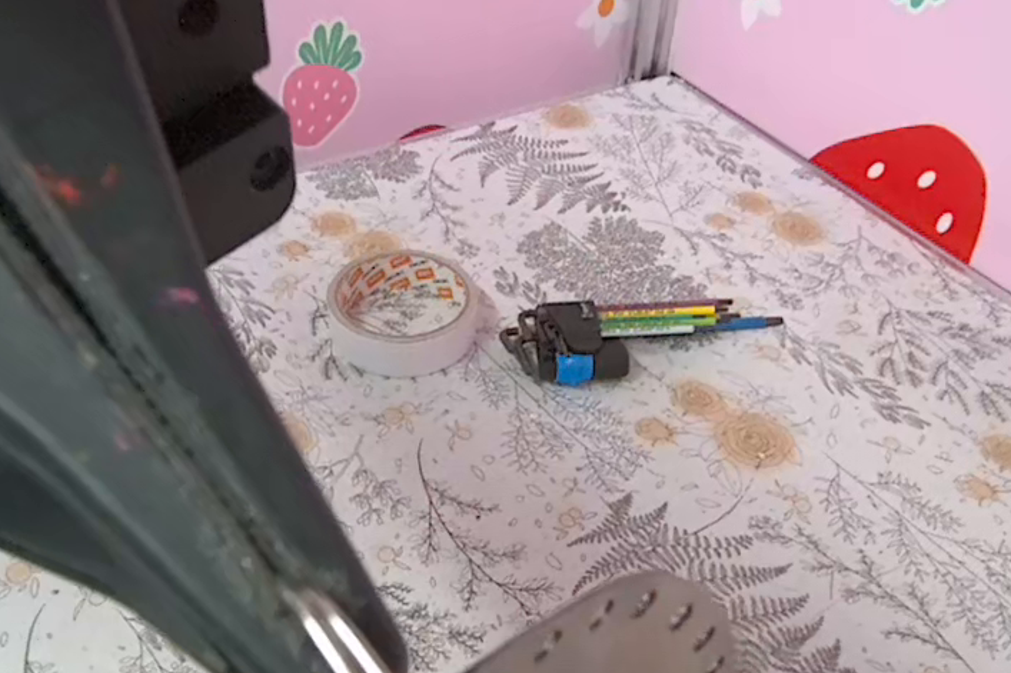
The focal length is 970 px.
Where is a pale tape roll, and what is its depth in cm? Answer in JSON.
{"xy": [406, 309], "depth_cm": 58.3}
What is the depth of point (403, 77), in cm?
79.6
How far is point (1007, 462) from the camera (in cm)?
53.2
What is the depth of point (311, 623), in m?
0.079
